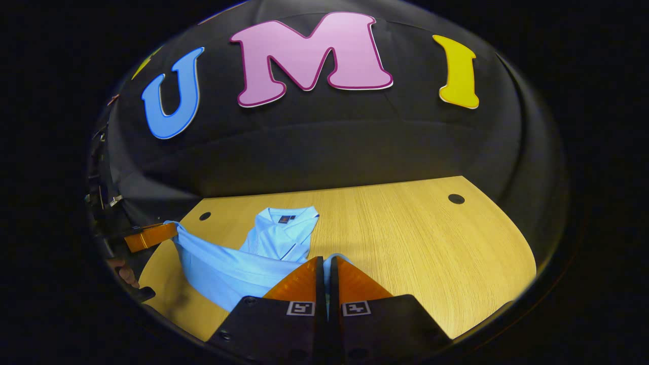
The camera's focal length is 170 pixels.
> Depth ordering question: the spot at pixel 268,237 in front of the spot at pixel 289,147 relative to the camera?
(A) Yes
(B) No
A
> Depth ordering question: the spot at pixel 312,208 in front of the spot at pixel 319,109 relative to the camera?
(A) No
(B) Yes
A
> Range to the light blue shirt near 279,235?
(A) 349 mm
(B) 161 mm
A
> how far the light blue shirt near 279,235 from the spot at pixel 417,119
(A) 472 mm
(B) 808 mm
A
